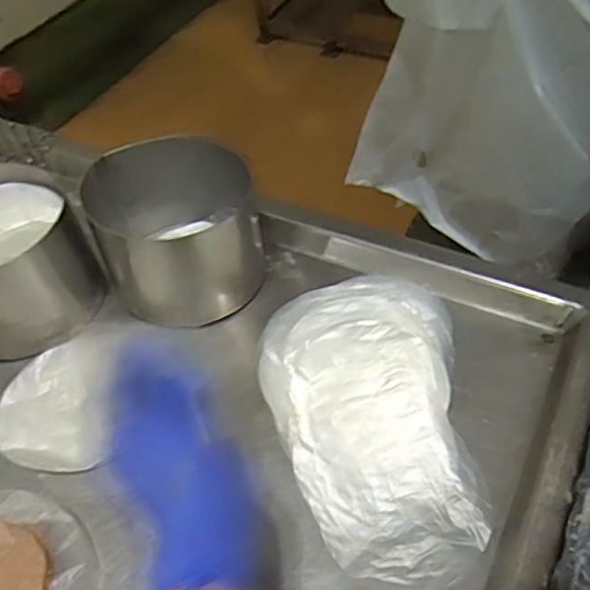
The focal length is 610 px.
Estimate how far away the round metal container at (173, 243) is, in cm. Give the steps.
Edge pixels: (172, 136), (172, 327)
Actual size: about 17.7 cm
Apparent size = 327 - 136 = 191 px
Depth = focal length * actual size / apparent size = 610 * 17.7 / 191 = 56.5 cm
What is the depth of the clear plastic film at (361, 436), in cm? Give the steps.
Edge pixels: (345, 279), (414, 589)
Actual size: about 26.0 cm
Apparent size = sqrt((414 - 345)^2 + (589 - 279)^2) = 318 px
Depth = focal length * actual size / apparent size = 610 * 26.0 / 318 = 49.9 cm
